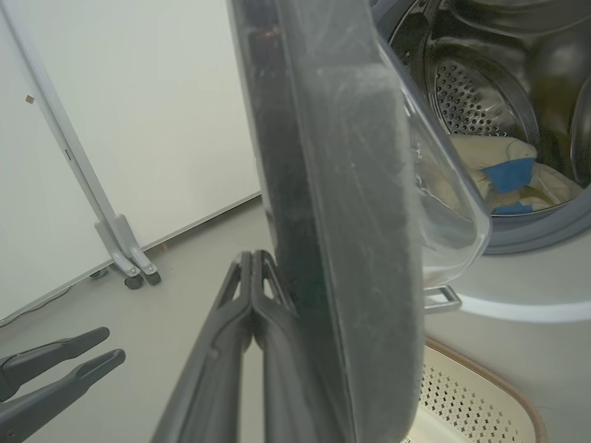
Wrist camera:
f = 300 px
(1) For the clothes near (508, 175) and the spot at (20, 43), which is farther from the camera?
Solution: spot at (20, 43)
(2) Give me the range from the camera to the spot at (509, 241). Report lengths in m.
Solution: 0.362
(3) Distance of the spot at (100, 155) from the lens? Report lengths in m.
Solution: 0.901
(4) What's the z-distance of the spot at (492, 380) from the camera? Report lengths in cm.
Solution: 43.2
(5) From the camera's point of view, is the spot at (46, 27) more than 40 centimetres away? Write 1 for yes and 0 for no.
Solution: 1
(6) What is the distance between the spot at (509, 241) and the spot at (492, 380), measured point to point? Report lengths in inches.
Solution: 8.0
